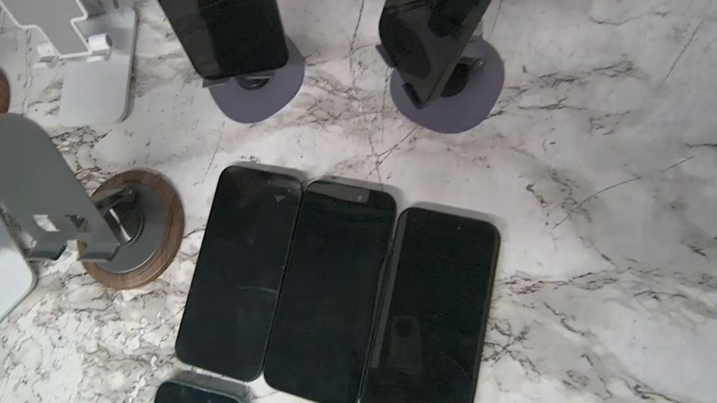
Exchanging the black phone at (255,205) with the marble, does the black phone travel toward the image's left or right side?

right

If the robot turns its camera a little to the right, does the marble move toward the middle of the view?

yes

